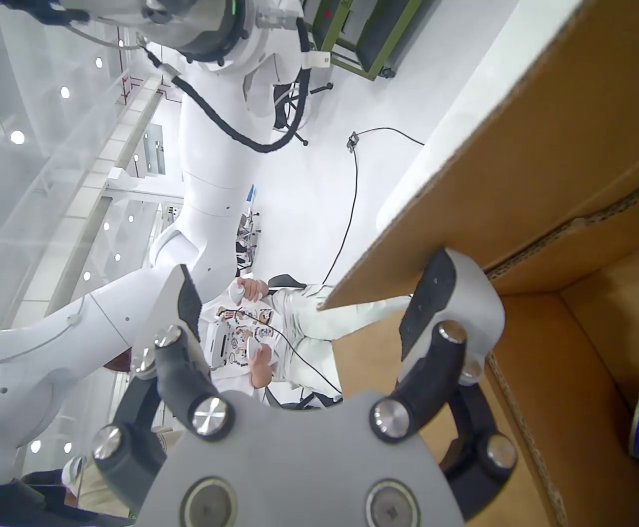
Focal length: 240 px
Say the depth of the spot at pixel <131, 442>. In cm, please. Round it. 6
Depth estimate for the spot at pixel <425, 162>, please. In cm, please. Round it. 39
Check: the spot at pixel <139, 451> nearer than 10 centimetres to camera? yes
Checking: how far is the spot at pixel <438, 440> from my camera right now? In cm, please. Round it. 15
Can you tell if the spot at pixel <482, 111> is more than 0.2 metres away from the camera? yes
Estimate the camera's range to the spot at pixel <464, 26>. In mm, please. 894
